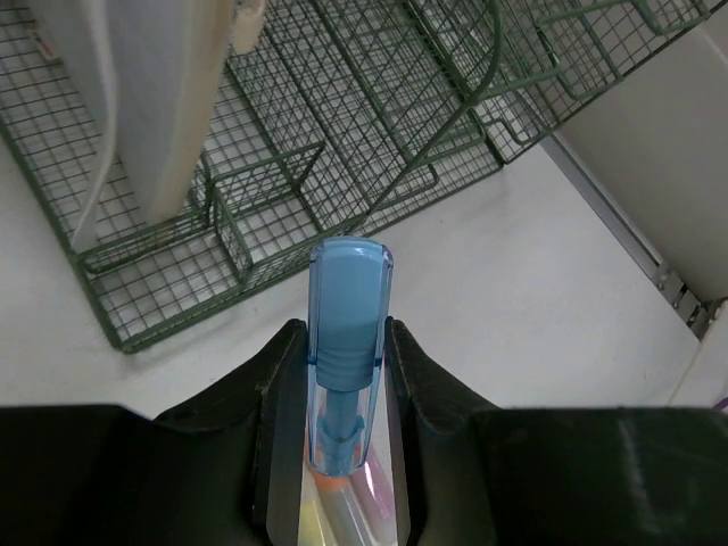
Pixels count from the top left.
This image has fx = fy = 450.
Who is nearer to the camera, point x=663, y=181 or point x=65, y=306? point x=65, y=306
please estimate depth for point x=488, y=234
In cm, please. 44.6 centimeters
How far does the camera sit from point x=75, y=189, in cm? 31.7 centimeters
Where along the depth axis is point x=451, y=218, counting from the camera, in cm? 43.5 centimeters
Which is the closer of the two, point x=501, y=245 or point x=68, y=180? point x=68, y=180
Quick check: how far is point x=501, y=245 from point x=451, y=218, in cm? 6.0 centimeters
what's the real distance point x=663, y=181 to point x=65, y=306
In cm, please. 60.0 centimeters
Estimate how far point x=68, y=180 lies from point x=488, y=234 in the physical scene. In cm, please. 36.1 centimeters
